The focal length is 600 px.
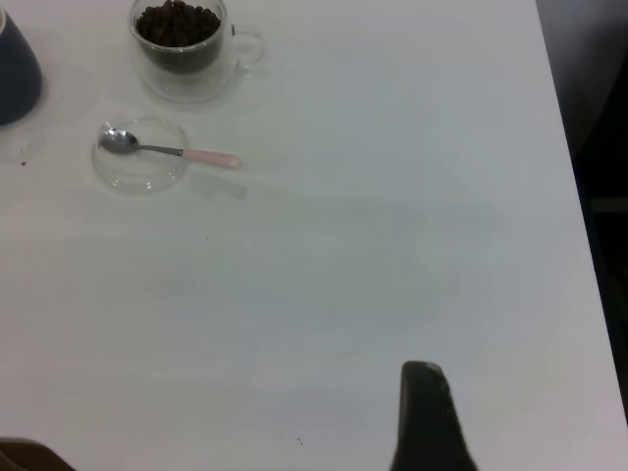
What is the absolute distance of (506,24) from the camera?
66.9cm

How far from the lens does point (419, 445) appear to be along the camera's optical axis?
0.092 meters

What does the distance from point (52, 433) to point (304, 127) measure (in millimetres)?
344

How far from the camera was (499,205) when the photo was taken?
553 mm

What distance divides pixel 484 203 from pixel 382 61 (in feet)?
0.635

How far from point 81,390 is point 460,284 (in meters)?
0.316

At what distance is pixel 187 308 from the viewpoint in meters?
0.490

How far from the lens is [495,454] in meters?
0.446

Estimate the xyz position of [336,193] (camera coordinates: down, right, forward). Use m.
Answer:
(-0.044, 0.025, 0.551)

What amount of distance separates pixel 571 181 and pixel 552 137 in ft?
0.169

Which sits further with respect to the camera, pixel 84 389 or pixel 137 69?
pixel 137 69

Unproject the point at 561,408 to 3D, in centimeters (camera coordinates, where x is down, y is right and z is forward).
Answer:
(13.0, 19.5, 46.5)

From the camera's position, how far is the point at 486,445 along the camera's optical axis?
0.449 m

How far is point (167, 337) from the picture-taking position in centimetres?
47.7

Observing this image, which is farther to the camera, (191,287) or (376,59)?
(376,59)

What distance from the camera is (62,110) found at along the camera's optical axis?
579 millimetres

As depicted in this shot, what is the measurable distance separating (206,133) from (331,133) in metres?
0.121

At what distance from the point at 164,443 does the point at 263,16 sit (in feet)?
1.485

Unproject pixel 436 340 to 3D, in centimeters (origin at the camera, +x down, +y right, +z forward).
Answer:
(8.1, 10.3, 48.7)

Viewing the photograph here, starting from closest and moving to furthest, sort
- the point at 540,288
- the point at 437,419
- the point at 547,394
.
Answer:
the point at 437,419 → the point at 547,394 → the point at 540,288

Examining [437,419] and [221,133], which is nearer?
[437,419]

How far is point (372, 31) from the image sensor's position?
0.653 metres

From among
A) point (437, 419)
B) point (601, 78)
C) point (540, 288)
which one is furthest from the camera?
point (601, 78)
